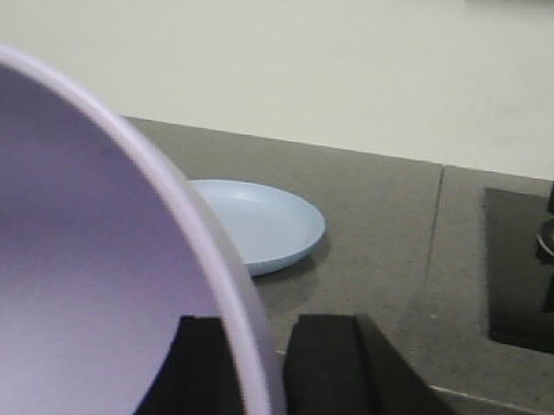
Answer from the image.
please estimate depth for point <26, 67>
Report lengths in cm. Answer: ~10.7 cm
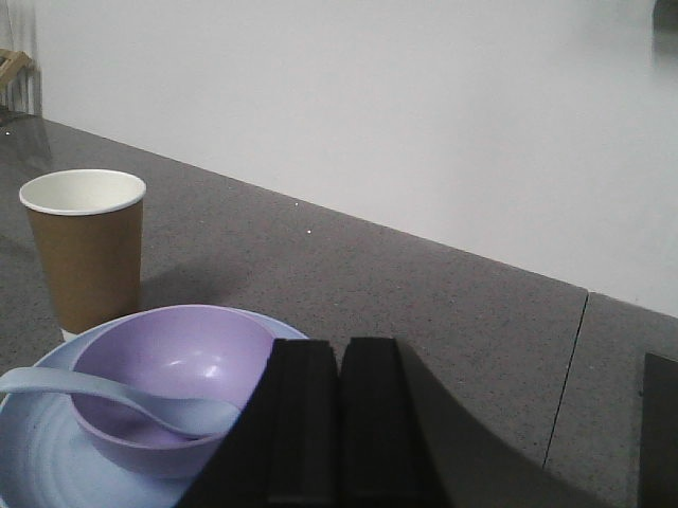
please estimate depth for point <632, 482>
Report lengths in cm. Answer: ~37.2 cm
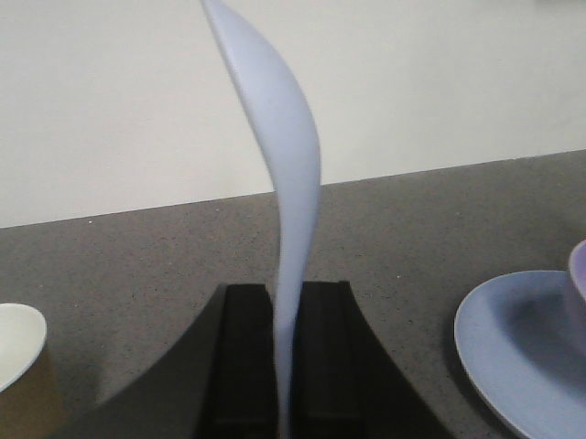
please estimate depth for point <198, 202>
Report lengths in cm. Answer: ~70.1 cm
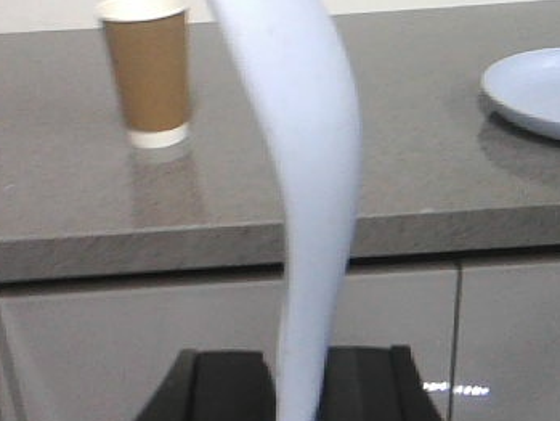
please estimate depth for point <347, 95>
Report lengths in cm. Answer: ~11.2 cm
